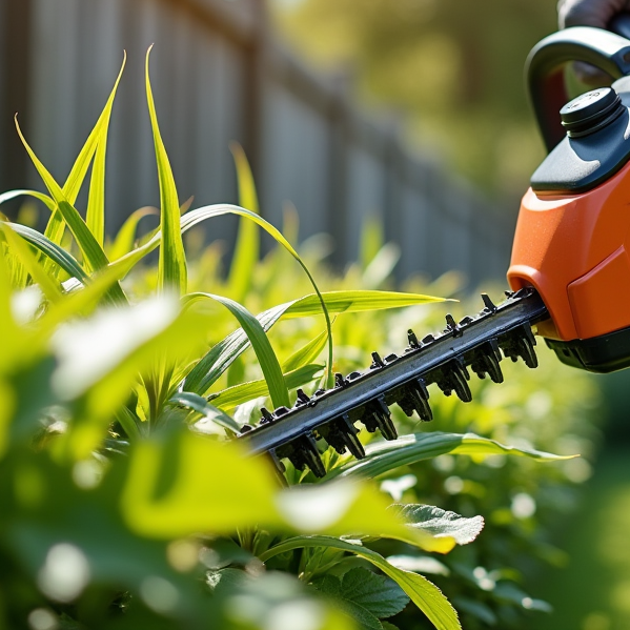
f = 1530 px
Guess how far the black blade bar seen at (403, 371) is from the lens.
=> about 98.4 cm
